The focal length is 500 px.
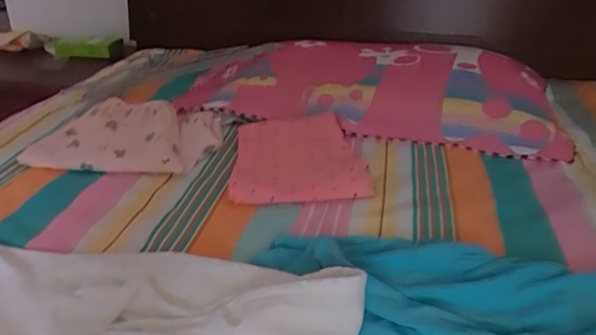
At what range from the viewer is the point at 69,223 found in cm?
66.7

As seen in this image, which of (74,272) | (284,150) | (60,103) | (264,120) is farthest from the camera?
(60,103)

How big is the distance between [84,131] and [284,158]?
0.348 m

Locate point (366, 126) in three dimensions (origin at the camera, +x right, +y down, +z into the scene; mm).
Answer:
(121, -72, 885)

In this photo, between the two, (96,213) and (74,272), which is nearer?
(74,272)

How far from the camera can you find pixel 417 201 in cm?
71.5

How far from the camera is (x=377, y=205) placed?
712 millimetres

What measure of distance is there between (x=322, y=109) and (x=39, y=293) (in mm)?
522

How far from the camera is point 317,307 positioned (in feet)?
1.509

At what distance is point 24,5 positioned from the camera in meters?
1.417

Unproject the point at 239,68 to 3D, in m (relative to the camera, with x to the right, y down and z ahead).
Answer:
(-0.128, -0.214, 1.082)

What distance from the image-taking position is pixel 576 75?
52.97 inches

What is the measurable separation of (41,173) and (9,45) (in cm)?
82.7

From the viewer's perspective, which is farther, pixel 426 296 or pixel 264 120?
pixel 264 120

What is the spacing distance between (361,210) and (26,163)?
53.4 centimetres

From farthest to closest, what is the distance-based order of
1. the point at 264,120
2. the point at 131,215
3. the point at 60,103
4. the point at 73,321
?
1. the point at 60,103
2. the point at 264,120
3. the point at 131,215
4. the point at 73,321

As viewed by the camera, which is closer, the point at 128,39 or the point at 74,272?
the point at 74,272

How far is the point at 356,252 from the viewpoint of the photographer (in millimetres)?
603

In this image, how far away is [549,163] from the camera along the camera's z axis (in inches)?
33.53

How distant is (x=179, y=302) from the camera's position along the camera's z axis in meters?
0.513

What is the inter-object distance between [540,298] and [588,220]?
228 millimetres

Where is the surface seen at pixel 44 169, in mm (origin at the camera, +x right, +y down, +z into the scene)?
(-399, 4, 786)

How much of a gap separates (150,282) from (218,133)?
38.7 centimetres
